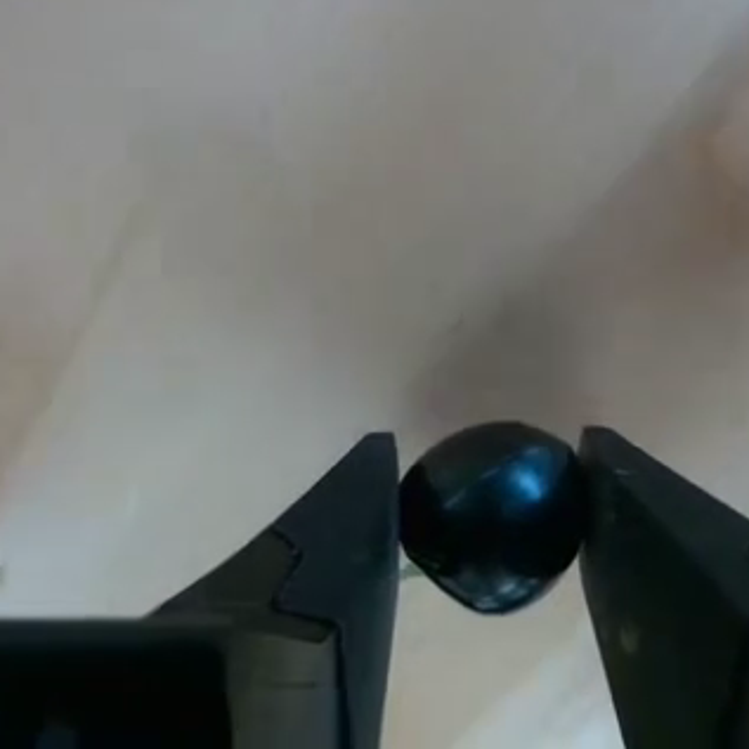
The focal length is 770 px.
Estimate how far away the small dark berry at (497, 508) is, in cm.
9.6
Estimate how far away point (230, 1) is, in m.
0.101
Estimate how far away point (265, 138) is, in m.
0.108
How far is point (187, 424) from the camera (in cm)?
12.8
